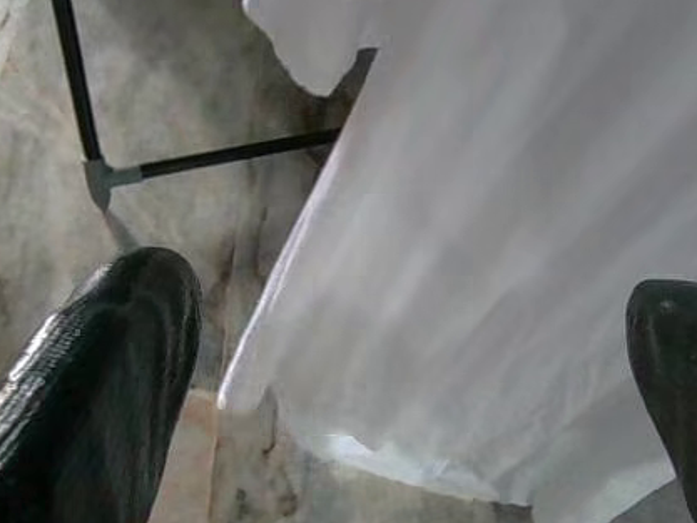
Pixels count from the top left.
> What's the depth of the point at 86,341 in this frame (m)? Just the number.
0.071
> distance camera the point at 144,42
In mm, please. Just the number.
968
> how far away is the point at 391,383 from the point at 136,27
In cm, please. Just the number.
65.3
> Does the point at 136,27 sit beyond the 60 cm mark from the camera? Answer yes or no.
yes
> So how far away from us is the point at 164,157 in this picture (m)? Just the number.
0.893
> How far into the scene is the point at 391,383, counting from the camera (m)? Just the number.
0.653
